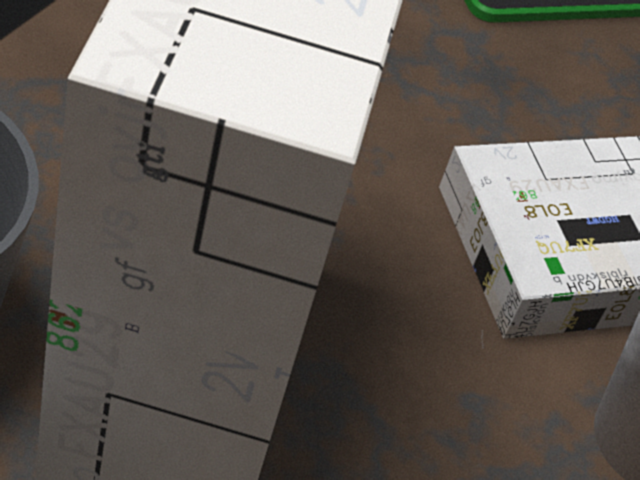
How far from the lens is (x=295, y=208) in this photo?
0.281 m

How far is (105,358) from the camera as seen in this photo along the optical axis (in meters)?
0.331

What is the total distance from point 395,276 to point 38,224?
13.8 centimetres

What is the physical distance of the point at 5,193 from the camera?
44.5 centimetres

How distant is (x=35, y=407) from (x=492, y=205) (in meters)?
0.191

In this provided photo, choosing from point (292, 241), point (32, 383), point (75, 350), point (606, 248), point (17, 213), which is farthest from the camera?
point (606, 248)

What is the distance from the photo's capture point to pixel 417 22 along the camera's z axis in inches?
25.16

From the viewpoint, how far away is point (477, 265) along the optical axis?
538 mm

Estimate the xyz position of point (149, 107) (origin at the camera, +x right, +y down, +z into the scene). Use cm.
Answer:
(-3.4, -2.6, 26.9)

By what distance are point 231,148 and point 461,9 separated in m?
0.400

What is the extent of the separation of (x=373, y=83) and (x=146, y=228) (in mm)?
58

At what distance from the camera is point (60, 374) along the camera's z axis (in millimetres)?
340

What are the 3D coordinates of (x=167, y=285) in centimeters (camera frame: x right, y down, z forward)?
(-3.4, 1.0, 30.7)

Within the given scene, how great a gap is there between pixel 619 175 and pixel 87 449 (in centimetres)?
28.0

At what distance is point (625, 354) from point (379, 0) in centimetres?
21.3

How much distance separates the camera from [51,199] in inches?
20.59

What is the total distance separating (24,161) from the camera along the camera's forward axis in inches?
16.86

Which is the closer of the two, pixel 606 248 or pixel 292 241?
pixel 292 241

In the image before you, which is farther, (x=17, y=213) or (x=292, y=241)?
(x=17, y=213)

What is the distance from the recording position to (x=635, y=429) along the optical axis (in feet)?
1.543

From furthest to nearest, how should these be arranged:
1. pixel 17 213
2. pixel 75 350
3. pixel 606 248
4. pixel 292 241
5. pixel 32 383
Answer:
pixel 606 248 > pixel 32 383 > pixel 17 213 > pixel 75 350 > pixel 292 241

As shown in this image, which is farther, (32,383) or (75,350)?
(32,383)

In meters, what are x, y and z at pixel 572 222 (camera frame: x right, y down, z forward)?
(0.099, -0.007, 0.534)
